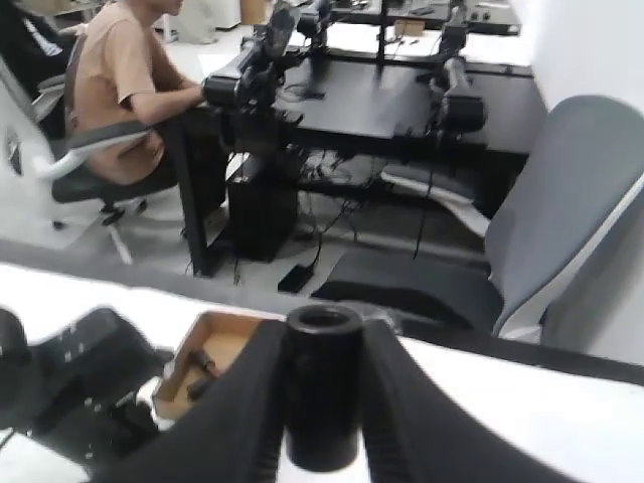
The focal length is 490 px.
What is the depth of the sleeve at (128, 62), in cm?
150.4
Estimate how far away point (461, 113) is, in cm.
106.5
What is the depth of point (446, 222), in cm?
230.1
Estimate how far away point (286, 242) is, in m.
2.15
